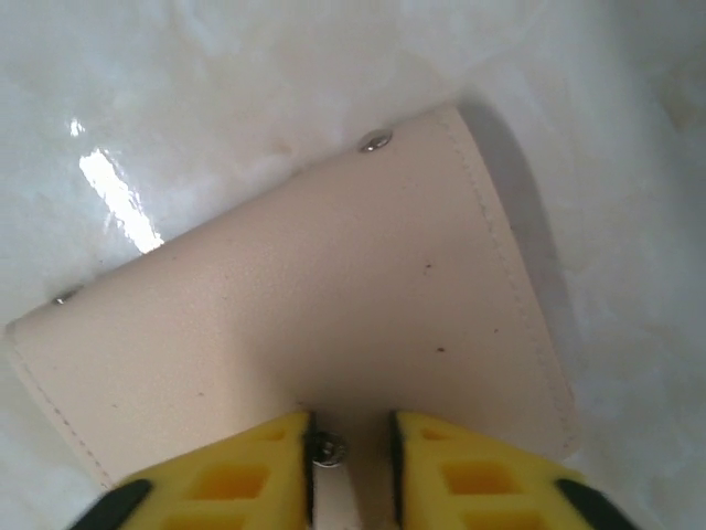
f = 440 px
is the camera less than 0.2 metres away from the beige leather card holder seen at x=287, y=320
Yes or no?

yes

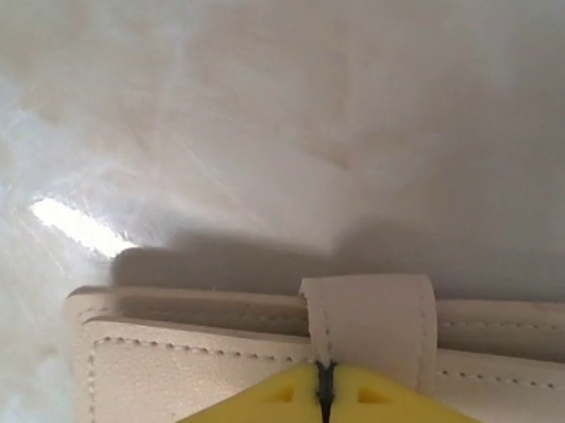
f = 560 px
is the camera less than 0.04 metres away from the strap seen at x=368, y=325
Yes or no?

no

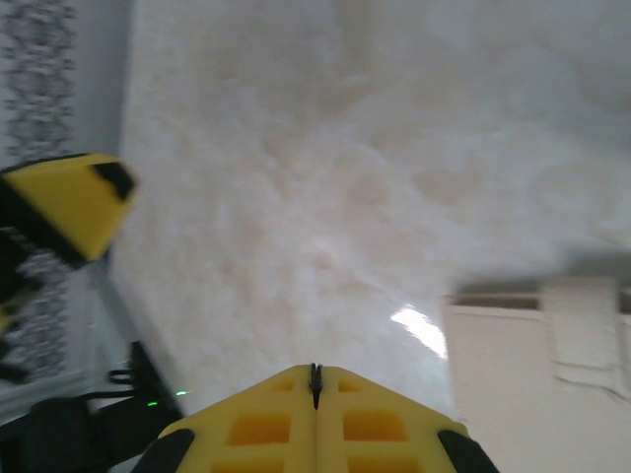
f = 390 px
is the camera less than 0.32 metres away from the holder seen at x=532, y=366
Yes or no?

yes

